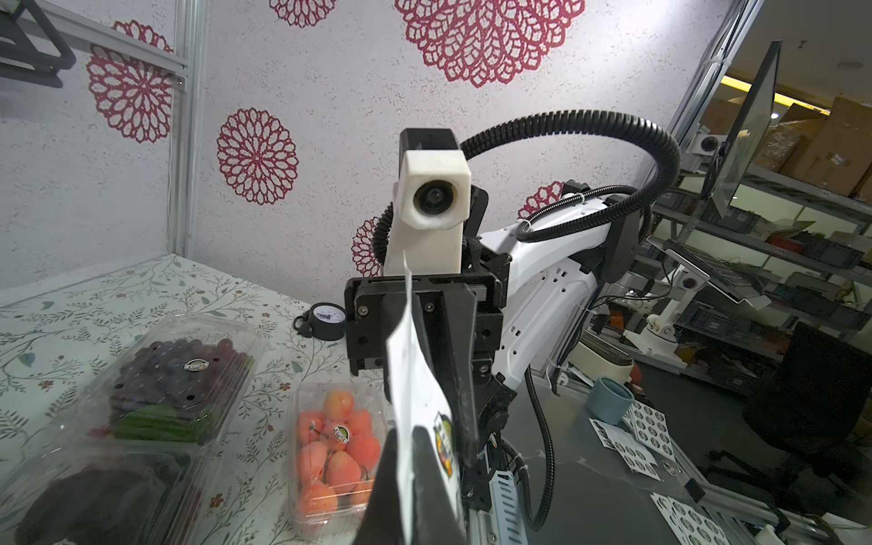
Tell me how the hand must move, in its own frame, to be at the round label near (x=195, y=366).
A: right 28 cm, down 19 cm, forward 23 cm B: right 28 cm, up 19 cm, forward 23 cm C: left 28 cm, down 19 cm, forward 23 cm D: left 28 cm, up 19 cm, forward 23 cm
C
